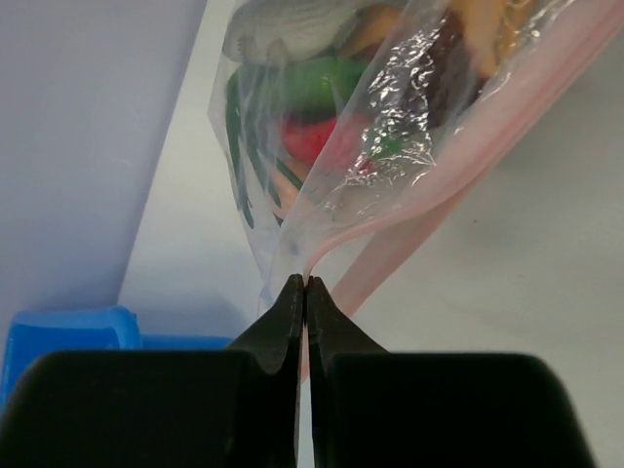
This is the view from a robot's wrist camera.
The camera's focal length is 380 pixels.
[request] how far apart the point at (264,100) and the grey fish near (292,24)
(in centimeters)
[reply] 5.7
[request] Looking at this photo, what's the depth of the grey fish near (292,24), in centimeters?
[reply] 27.3
[request] Which has more distance from the camera: the point at (181,90) or the point at (604,149)?
[reply] point at (181,90)
[request] If you measured straight from the point at (138,216) to the point at (72,225) with a ruler, what would you get, in centimeters?
[reply] 8.7
[request] What's the z-distance of the point at (72,225) from the camera, in centimeters?
[reply] 50.5
[request] Tell me the distance from the viewpoint to the point at (608,387). (in centimeters)
[reply] 17.5
